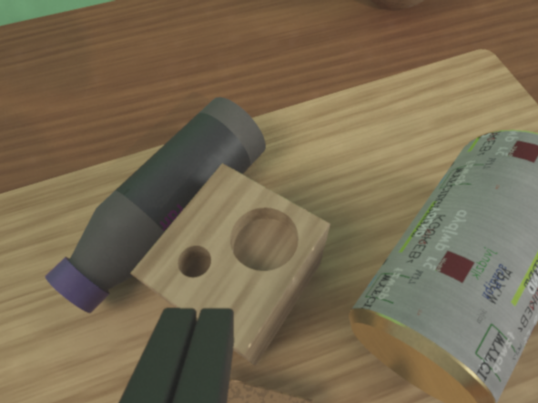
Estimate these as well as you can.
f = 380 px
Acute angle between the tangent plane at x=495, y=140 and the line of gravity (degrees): 47
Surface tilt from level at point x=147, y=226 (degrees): 41
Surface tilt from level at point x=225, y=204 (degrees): 0
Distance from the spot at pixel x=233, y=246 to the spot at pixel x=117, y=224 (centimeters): 6
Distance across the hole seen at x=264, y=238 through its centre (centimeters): 3
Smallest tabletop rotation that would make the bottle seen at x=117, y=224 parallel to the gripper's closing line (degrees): 51
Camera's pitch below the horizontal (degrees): 62
